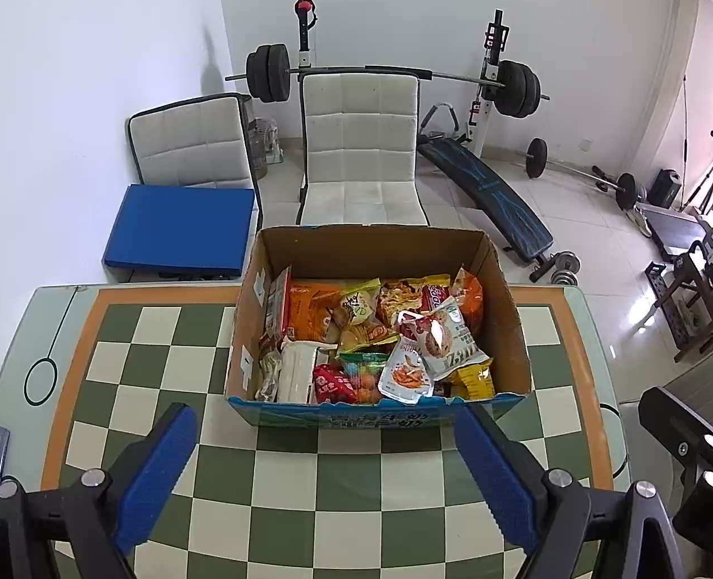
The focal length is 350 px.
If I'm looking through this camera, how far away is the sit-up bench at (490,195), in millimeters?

Close to 1603 mm.

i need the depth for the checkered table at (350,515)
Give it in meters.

0.338 m from the camera.

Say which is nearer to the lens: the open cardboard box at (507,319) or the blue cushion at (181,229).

The open cardboard box, I think.

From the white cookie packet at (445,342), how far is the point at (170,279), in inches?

approx 32.4 in

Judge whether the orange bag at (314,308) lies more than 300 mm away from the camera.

Yep

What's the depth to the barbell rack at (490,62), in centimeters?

The barbell rack at (490,62) sits about 139.1 cm away.

